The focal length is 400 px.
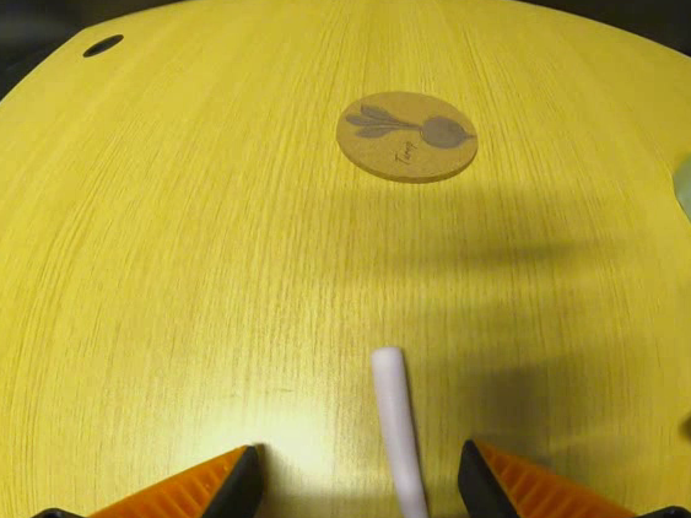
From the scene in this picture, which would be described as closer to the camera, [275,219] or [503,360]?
[503,360]

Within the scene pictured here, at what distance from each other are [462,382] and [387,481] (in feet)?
0.185

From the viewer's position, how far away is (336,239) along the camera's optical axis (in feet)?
0.611

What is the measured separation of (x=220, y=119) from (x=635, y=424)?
1.014 ft

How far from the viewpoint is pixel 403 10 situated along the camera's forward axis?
32.6 cm

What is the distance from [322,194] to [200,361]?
0.361ft

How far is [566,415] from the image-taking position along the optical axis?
0.140 metres

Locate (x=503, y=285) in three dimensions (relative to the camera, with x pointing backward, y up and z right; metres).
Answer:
(-0.173, -0.013, 0.074)

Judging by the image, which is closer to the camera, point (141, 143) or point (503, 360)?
point (503, 360)

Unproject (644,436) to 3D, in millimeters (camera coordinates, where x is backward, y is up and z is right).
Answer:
(-130, -93, 146)

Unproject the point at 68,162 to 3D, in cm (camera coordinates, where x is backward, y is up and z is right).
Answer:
(-22.6, 8.5, -20.0)

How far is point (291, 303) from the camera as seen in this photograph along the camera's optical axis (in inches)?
6.70

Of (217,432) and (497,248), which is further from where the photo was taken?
(497,248)

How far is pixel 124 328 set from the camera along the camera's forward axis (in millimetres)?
165

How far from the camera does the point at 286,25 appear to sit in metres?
0.308

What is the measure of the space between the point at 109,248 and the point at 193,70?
18.8 cm

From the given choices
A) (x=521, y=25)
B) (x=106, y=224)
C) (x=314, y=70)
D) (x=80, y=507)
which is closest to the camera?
(x=80, y=507)

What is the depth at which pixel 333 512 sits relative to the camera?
125 mm

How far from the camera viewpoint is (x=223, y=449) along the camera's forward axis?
0.138 metres

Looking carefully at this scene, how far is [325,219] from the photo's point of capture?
0.631ft

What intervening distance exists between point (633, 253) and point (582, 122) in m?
0.126

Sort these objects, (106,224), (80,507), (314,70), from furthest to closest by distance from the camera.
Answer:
(314,70)
(106,224)
(80,507)

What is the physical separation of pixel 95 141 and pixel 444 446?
12.04 inches
